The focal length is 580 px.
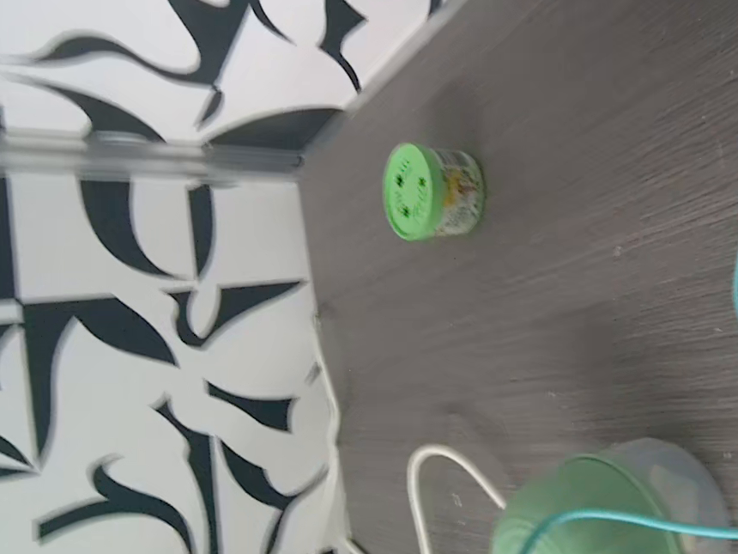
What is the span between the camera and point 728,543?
266 millimetres

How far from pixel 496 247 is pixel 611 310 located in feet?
0.39

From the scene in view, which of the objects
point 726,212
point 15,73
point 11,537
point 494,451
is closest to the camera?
point 726,212

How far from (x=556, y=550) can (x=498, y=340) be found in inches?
8.23

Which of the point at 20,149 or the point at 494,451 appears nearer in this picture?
the point at 494,451

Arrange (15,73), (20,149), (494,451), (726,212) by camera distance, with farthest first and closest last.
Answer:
(20,149) > (15,73) > (494,451) > (726,212)

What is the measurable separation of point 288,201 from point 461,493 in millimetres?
456

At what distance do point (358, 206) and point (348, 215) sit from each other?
0.084 ft

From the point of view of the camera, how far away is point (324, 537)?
76.2 centimetres

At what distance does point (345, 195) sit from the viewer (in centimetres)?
66.9

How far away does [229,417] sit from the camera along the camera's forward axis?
743 mm

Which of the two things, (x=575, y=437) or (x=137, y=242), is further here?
(x=137, y=242)

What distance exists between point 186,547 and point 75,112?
1.454 feet

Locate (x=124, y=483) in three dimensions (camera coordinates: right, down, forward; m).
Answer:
(-0.246, 0.205, 0.692)

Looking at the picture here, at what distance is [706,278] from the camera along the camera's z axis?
0.28 m

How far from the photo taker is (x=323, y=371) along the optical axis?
79.2 cm

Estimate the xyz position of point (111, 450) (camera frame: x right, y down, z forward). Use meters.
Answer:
(-0.259, 0.171, 0.693)

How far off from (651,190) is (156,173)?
60.1 cm

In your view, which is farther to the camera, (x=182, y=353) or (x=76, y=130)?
(x=182, y=353)

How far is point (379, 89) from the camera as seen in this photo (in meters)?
0.59

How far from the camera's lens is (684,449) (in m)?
0.29

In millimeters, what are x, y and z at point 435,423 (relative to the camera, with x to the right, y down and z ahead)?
(64, 125, 527)

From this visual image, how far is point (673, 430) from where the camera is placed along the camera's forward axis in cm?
30.3
